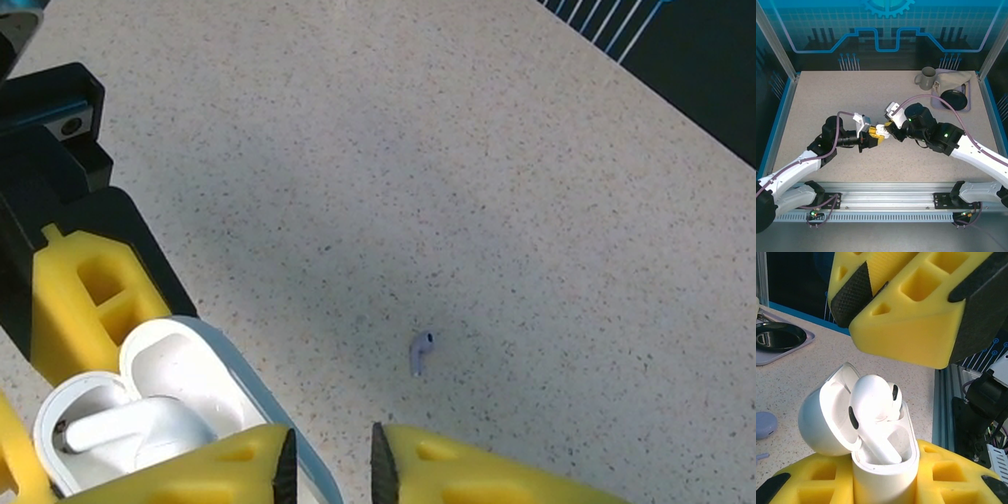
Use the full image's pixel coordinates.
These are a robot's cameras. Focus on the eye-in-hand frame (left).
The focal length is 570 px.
* **the lavender earbud at (422, 351) depth estimate:** 406 millimeters
* **the lavender earbud at (422, 351) lateral position vs fingertips:** Right: 66 millimeters
